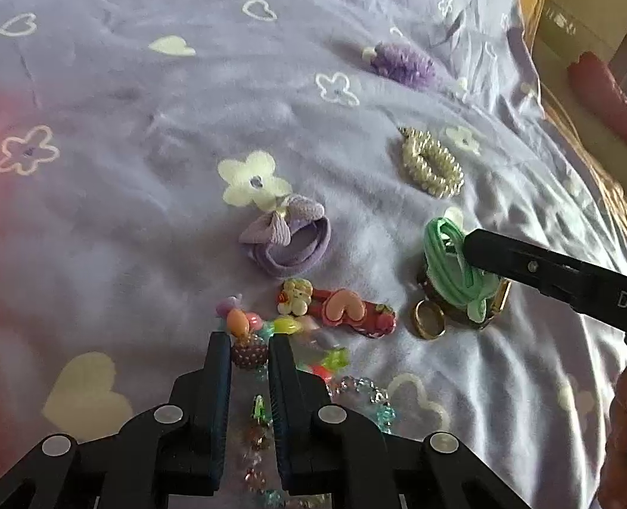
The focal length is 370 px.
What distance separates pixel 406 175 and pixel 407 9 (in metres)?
0.39

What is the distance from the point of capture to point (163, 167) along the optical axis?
7.53 inches

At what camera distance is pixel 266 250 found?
173mm

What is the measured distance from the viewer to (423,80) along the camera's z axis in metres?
0.36

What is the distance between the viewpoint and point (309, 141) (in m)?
0.24

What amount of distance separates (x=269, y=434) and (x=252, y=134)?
0.18m

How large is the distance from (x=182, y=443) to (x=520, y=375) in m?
0.20

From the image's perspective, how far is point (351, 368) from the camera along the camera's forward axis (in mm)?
166

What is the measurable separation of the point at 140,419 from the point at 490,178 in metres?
0.33

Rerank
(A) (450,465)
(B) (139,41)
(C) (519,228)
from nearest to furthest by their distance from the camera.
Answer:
(A) (450,465) < (B) (139,41) < (C) (519,228)

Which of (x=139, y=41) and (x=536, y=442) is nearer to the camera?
(x=536, y=442)

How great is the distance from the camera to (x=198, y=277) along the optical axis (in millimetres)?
165

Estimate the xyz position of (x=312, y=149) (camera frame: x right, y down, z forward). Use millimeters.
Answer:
(1, -69, 237)

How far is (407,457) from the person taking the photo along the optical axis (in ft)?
0.24

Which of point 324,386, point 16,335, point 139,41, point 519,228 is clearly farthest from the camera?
point 519,228

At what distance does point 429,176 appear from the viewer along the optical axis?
0.26 metres

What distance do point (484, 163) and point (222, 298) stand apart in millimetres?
285

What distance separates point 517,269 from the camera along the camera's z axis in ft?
0.51

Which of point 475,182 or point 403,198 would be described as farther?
point 475,182

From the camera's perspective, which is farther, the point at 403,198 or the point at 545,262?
the point at 403,198

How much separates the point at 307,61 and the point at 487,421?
31.7 cm

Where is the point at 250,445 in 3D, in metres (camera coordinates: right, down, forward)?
(-0.022, 0.075, 0.129)

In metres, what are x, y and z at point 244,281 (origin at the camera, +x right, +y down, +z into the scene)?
(-0.033, 0.013, 0.173)
